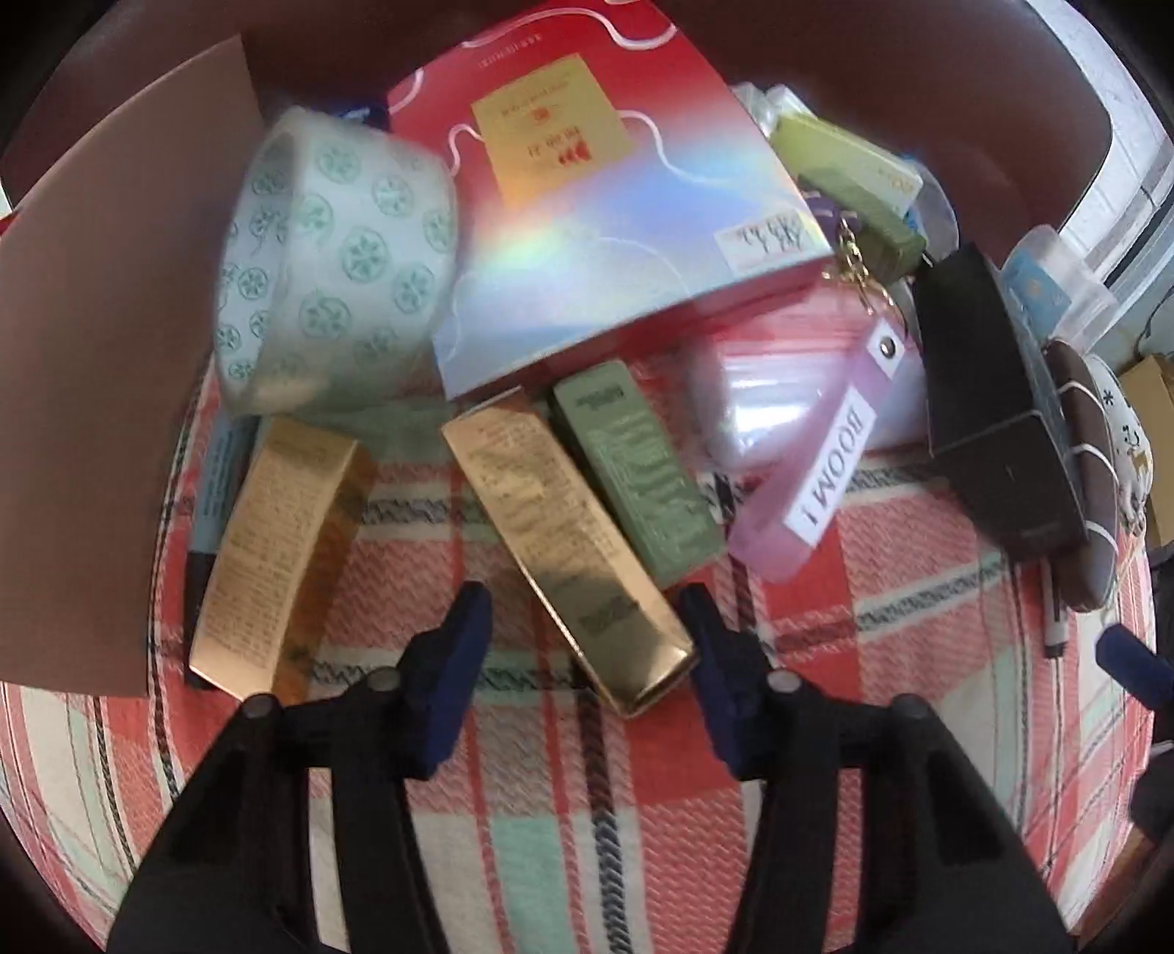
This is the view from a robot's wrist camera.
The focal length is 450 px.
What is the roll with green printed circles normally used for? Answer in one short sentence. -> It is tape, normally used for sealing or sticking things together.
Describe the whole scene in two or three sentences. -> A dark two-jawed gripper reaches over a plaid cloth in red, white and pale green. Spread on the cloth are gold, green and black boxes, a larger red and silvery box, a roll of patterned tape and a pink tag that says BOOM!. A brown panel stands on the left, and more small items are gathered on the right.
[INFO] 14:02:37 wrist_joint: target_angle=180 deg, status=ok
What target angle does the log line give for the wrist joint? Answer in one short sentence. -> The target angle is 180 degrees.
Can I get the width of the gold carton at (565,543)? Measure in millimetres. A rough figure will do. Digits only. -> 23
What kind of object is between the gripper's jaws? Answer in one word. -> Box
how far away is the red box at (602,220) from the camera in this shot
Measure in millimetres. A rough figure will do. Digits only. -> 94
